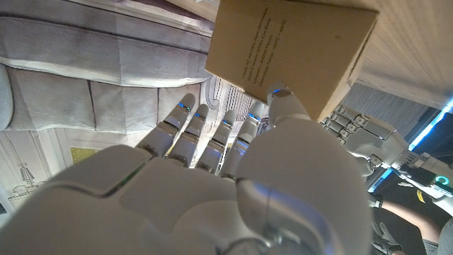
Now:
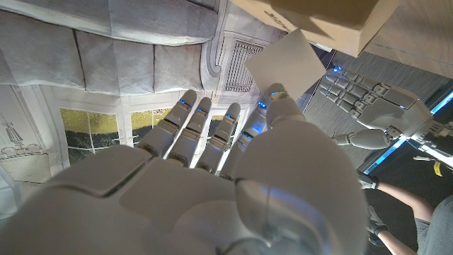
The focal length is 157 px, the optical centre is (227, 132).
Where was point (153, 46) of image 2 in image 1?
[158, 89]
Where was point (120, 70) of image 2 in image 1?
[127, 111]
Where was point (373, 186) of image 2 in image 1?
[377, 205]
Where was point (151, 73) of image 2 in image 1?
[155, 111]
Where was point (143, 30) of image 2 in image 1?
[149, 77]
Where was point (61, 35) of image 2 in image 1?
[78, 85]
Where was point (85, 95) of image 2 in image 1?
[94, 135]
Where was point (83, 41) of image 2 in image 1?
[96, 89]
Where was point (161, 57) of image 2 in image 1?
[165, 97]
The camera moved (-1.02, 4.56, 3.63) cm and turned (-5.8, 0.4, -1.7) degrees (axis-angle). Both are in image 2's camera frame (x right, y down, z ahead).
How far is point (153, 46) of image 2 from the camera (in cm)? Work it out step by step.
Same point in image 1: (158, 89)
Lens distortion: small, but non-square pixels can throw off triangulation
Estimated depth ≈ 47.2 cm
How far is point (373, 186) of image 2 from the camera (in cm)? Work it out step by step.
Same point in image 1: (377, 205)
Lens distortion: small, but non-square pixels can throw off triangulation
Estimated depth ≈ 134.9 cm
